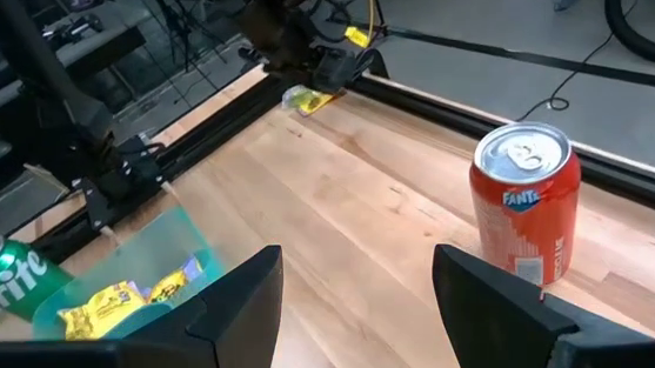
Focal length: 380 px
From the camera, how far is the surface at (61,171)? Looks like 89.9 centimeters.
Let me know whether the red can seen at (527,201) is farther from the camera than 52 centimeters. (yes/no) No
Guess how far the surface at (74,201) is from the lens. The camera is 67.5 centimeters from the surface at (74,201).
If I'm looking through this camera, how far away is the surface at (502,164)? Looks like 24.1 centimeters.
